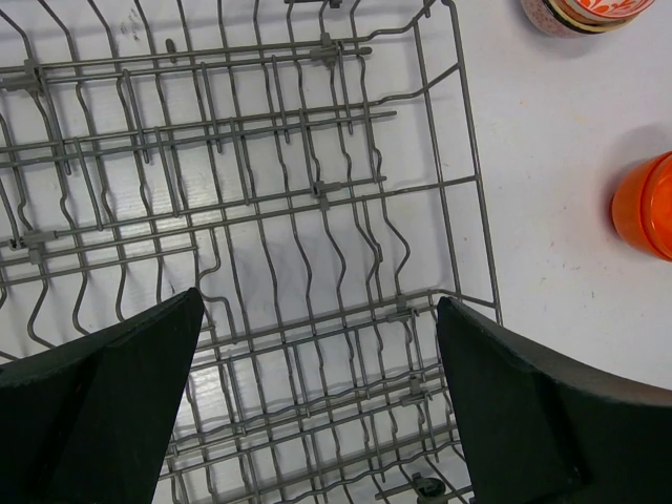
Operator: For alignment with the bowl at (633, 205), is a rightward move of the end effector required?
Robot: Yes.
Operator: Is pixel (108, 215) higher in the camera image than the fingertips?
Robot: Yes.
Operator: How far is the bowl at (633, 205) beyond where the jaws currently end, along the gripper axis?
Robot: About 20.8 centimeters.
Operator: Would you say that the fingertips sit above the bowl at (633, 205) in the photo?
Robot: No.
